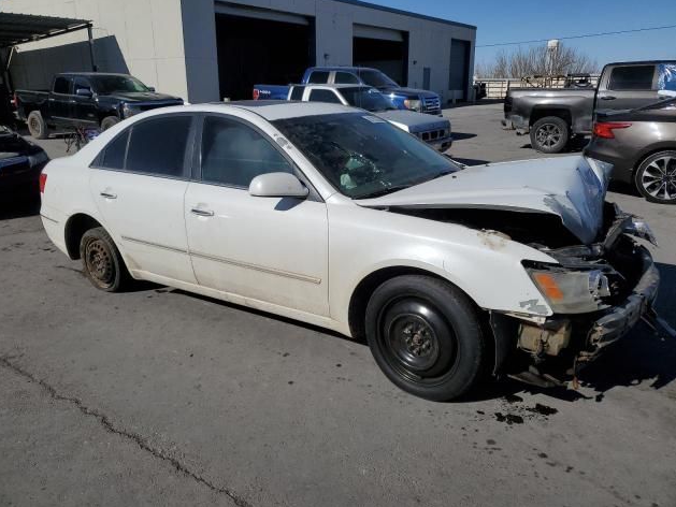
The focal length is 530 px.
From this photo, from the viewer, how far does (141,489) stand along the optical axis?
8.04 feet

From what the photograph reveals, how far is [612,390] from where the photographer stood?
3122mm

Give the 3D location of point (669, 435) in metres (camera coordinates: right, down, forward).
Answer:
(1.68, 0.93, 2.71)

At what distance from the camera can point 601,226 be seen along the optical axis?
3.30 meters

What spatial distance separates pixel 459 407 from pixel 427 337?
1.42 ft

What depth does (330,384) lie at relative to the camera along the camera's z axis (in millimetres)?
3289

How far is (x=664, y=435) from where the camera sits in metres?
2.72

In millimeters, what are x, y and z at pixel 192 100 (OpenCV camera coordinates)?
(-5598, -5910, 20658)

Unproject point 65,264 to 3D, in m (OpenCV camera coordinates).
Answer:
(-2.94, 0.12, 5.78)

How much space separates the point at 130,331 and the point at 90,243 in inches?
43.7

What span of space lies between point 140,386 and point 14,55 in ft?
102

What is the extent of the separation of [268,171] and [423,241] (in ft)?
4.03

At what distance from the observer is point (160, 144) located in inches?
164

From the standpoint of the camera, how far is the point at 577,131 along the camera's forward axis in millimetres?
11952

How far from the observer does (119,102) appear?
1350 centimetres

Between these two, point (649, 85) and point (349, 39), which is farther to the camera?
point (349, 39)

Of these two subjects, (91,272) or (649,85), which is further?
(649,85)

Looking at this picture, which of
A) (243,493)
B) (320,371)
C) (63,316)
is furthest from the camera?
(63,316)

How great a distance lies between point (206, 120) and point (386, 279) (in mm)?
1840

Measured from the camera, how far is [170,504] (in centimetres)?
236

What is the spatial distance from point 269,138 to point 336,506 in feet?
7.46

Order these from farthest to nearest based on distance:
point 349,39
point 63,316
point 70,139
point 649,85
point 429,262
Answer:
point 349,39
point 70,139
point 649,85
point 63,316
point 429,262

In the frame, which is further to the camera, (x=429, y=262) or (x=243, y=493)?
(x=429, y=262)
